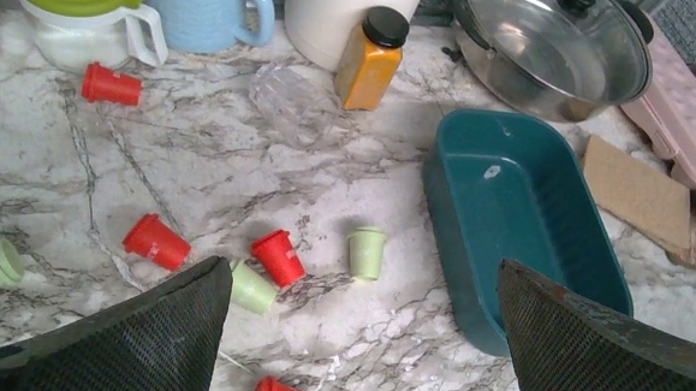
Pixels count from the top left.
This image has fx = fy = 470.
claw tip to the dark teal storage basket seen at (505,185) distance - 41 cm
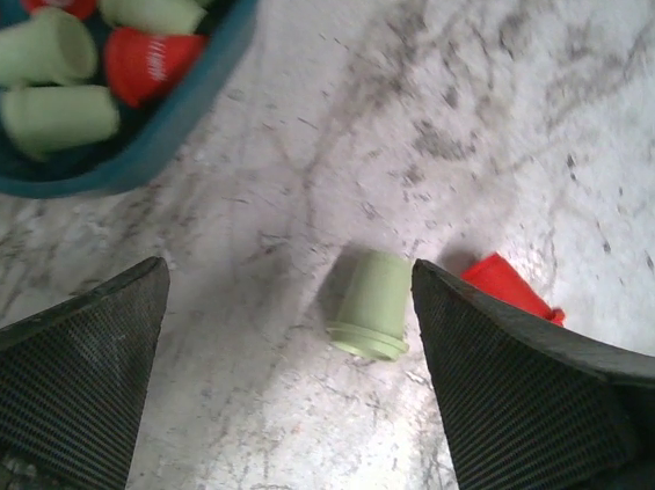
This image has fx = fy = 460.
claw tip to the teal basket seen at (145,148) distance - 6 cm
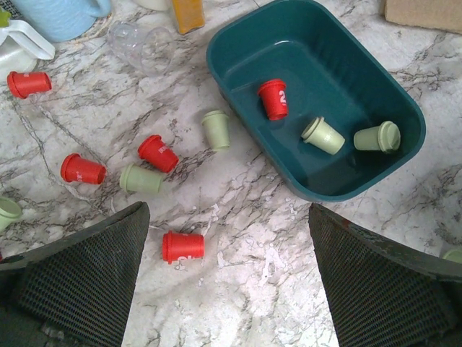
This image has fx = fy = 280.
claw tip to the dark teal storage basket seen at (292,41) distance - 33 cm
